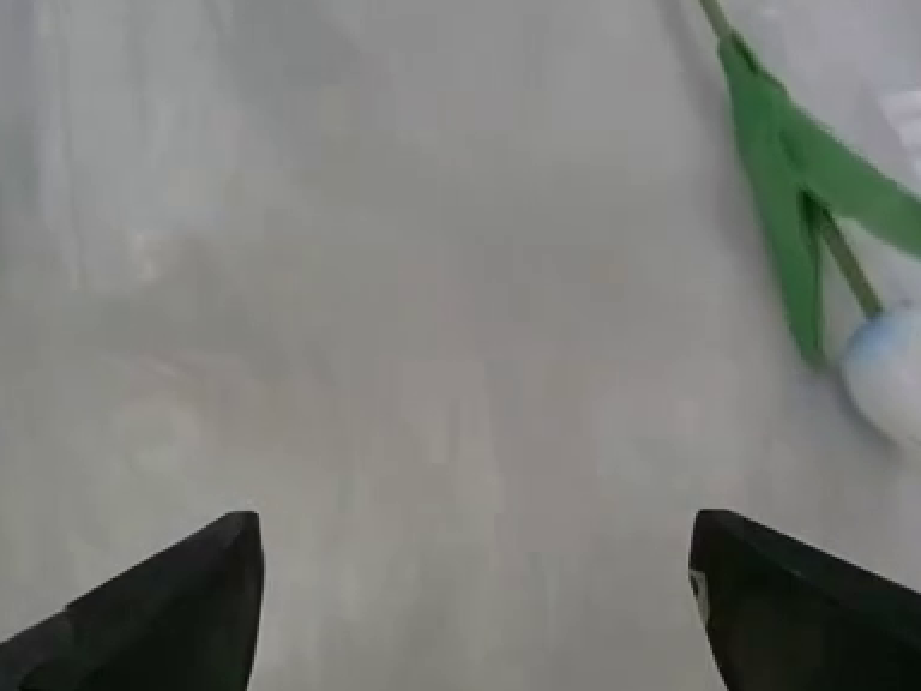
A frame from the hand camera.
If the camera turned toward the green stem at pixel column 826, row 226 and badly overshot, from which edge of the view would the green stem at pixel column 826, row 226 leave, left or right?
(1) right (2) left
(2) left
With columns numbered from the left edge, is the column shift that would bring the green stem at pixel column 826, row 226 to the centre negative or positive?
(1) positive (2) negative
(2) negative
